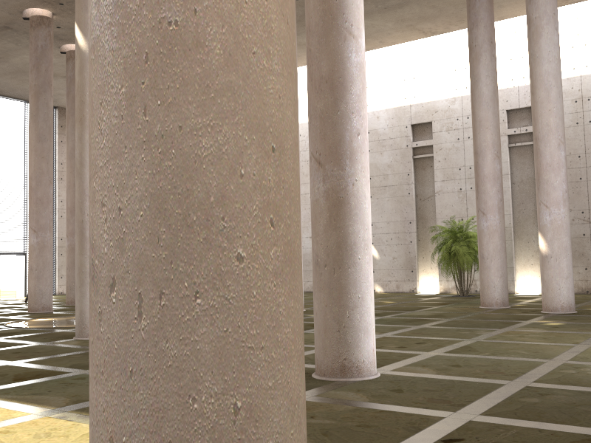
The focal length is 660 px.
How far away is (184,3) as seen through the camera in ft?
7.12

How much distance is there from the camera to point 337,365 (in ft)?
27.0

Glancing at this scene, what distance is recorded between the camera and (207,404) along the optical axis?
6.88ft

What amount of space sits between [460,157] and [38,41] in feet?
55.5

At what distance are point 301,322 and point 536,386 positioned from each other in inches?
237

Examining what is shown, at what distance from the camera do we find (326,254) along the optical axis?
27.5ft

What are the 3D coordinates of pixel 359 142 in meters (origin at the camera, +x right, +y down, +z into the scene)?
(0.83, -1.02, 8.48)

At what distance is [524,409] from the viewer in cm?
645

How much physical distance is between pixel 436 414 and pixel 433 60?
2405 centimetres

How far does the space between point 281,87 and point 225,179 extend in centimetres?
43

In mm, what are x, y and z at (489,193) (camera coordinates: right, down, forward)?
(5684, -814, 19239)

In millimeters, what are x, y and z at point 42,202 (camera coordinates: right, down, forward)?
(-8641, -645, 22298)

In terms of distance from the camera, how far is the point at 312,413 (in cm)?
648

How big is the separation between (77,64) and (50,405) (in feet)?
29.4

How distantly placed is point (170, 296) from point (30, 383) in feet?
24.2

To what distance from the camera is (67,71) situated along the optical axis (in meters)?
26.4

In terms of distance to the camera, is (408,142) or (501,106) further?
(408,142)

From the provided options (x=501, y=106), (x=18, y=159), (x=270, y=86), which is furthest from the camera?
(x=18, y=159)

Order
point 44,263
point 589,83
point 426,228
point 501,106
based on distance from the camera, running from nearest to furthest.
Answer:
point 44,263 → point 589,83 → point 501,106 → point 426,228

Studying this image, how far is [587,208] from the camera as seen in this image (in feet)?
80.5

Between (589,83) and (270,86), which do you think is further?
(589,83)

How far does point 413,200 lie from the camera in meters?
28.5
